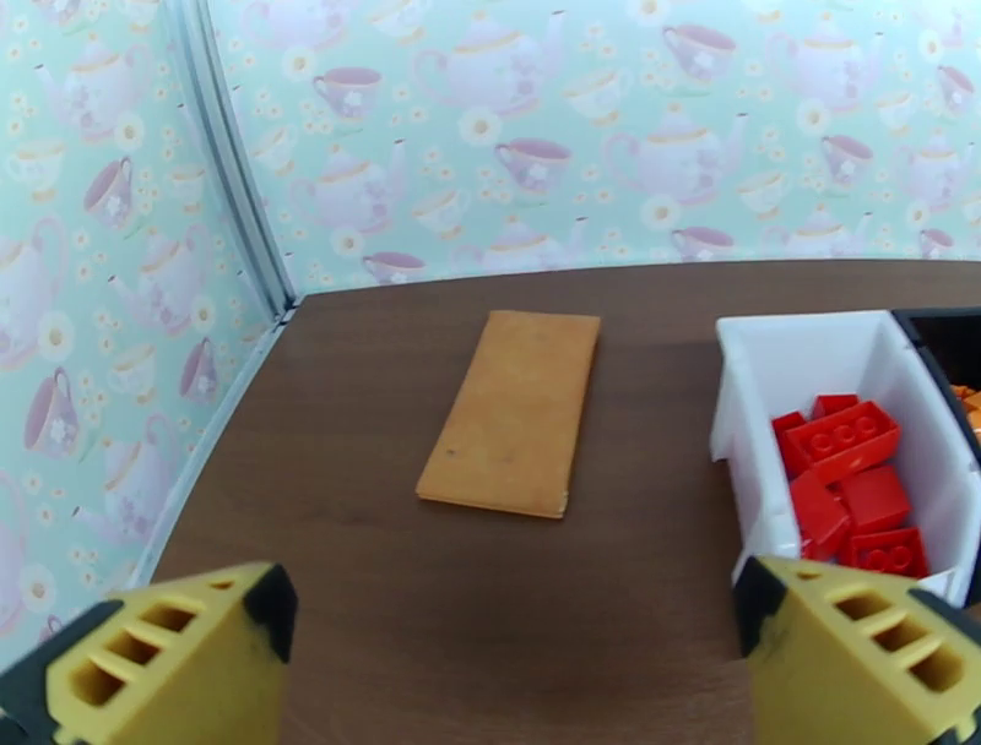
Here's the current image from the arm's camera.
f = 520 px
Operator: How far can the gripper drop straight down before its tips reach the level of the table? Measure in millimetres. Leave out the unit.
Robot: 155
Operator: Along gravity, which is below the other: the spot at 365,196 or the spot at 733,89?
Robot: spot at 365,196
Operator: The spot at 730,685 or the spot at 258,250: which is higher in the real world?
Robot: spot at 258,250
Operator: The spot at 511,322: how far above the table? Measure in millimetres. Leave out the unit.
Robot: 21
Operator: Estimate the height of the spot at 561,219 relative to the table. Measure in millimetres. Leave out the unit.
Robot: 37
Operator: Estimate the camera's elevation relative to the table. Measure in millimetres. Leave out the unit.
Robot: 249
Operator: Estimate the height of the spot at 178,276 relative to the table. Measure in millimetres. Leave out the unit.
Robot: 97
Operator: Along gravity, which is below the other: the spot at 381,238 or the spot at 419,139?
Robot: spot at 381,238
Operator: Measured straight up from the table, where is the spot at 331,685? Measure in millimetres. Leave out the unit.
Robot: 0
